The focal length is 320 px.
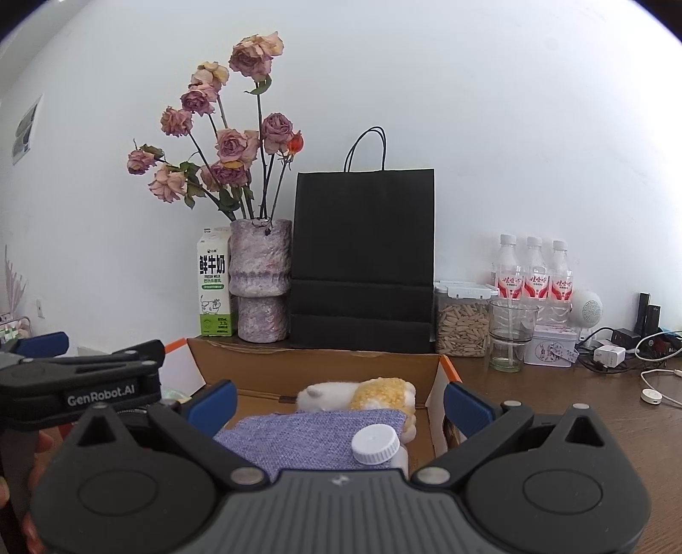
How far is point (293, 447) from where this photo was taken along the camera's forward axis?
0.205 metres

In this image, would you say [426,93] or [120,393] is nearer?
[120,393]

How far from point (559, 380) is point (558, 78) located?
0.686 m

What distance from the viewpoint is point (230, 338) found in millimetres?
640

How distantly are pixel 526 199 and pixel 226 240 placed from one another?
0.633 meters

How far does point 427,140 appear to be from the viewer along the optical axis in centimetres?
57.3

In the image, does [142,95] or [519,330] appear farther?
[142,95]

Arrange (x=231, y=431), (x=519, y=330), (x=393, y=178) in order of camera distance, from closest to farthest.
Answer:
(x=231, y=431) < (x=519, y=330) < (x=393, y=178)

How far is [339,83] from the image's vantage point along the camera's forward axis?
22.87 inches

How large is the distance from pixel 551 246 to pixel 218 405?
67.8 centimetres

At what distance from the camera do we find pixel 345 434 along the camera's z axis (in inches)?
8.37

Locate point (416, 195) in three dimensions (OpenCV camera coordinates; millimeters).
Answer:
(125, -187, 497)

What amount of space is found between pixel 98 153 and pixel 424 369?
118.1cm

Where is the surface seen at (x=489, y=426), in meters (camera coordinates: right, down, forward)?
(0.039, 0.031, 0.073)

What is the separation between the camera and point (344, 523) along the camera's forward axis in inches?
1.69

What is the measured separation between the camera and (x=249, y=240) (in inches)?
22.23

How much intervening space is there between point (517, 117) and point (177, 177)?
0.703m

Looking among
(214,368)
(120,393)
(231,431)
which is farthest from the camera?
(214,368)

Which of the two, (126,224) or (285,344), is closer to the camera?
(285,344)

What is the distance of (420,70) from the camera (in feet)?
1.770

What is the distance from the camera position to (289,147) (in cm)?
42.9

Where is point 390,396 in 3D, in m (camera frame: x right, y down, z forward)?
(0.038, 0.071, 0.243)

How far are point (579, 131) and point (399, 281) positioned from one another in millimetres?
575
